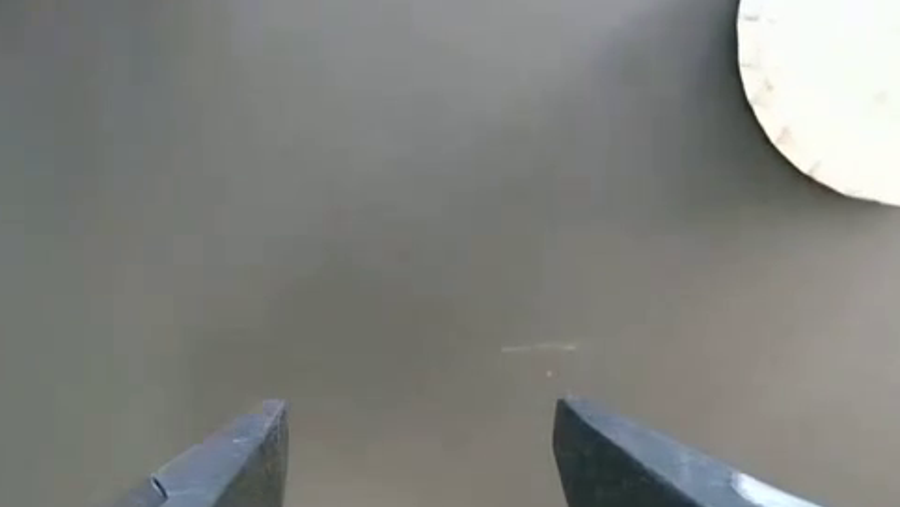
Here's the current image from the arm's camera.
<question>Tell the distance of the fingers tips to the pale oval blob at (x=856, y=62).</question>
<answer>~16.9 cm</answer>
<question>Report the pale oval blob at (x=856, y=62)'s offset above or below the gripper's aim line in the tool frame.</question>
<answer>up by 6.8 cm</answer>
